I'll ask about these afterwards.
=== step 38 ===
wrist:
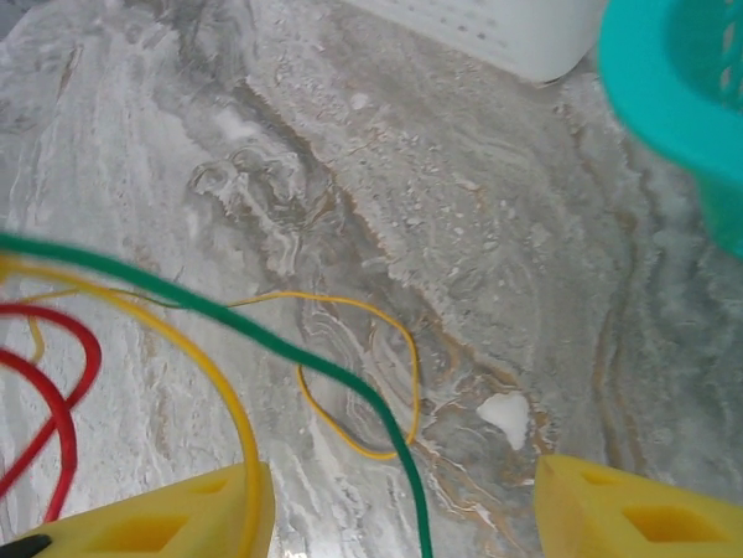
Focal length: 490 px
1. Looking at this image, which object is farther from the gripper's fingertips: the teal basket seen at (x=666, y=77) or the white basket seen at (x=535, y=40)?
the white basket
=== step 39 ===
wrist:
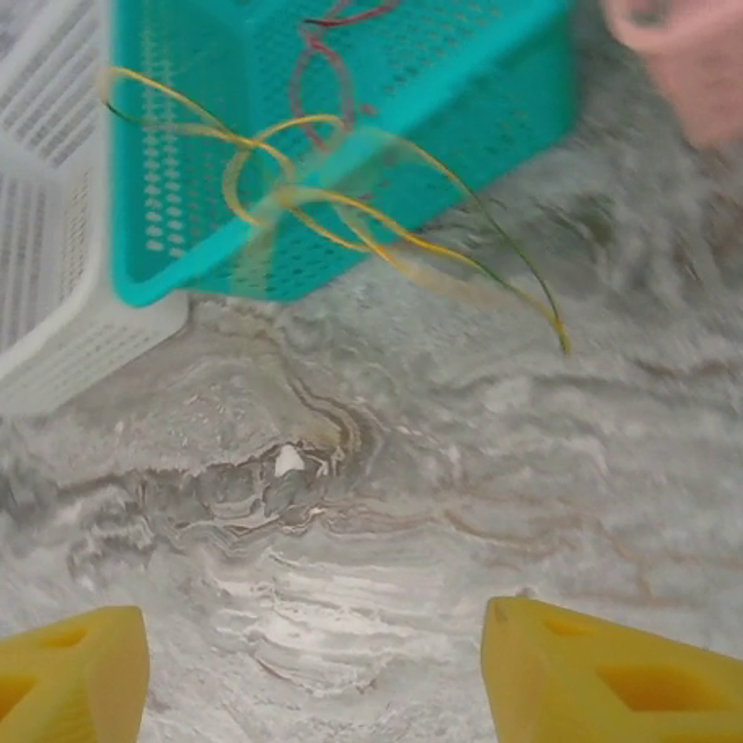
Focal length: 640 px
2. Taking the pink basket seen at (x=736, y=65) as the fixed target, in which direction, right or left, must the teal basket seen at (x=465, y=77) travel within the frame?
right
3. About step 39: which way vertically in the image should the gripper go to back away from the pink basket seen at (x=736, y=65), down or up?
down
